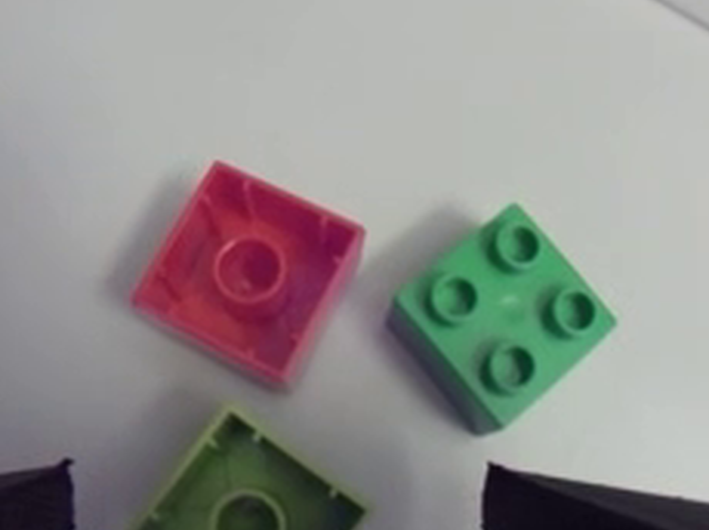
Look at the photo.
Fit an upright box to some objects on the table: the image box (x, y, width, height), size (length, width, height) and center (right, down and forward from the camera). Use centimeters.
- red toy block: [133, 163, 231, 225], [3.3, 3.2, 2.3], [-2.0, 0.3, 13.4] cm

